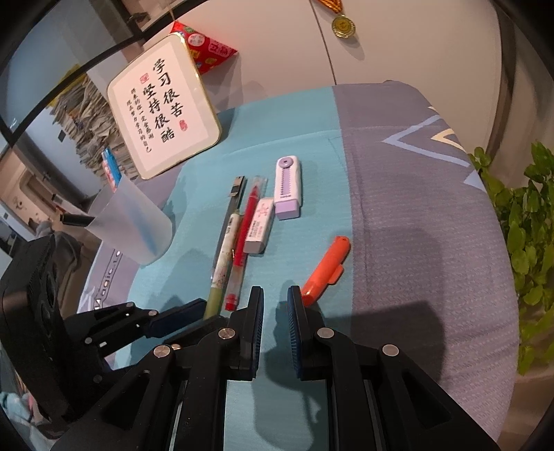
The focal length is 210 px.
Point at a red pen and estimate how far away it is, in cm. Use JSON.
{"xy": [237, 271], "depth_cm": 17.7}
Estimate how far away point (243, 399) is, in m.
0.12
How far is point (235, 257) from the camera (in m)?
0.18
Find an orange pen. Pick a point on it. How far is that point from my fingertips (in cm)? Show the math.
Where the fingertips would meet: pixel (277, 296), depth ≈ 12.9 cm
Orange pen: pixel (329, 268), depth ≈ 14.7 cm
Forward = object depth - fingertip depth = 14.7 - 12.9 = 1.8 cm
Right of the fingertips ≈ 3.8 cm
Down from the fingertips ≈ -1.4 cm
Distance = √(forward² + right² + down²) = √(1.8² + 3.8² + (-1.4)²) = 4.4 cm
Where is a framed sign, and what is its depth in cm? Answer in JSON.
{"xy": [166, 119], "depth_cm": 29.2}
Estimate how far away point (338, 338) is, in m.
0.07
